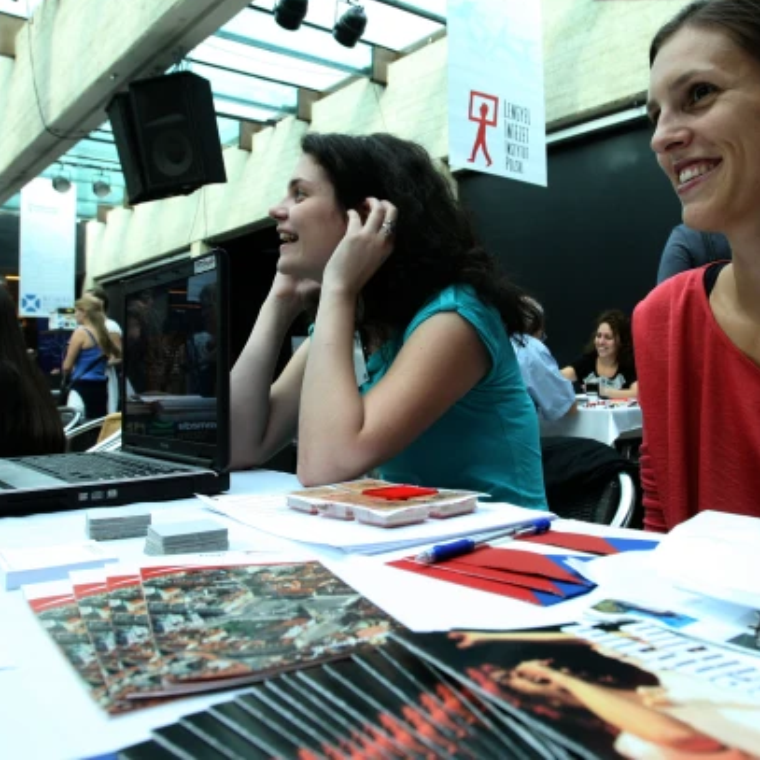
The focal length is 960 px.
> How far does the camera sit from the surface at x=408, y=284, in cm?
129.8 cm.
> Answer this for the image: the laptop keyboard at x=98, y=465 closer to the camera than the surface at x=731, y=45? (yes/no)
No.
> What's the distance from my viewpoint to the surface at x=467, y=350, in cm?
111.4 cm.
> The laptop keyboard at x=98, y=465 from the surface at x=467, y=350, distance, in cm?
48.6 cm.
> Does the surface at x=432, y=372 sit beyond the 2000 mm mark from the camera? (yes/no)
No.
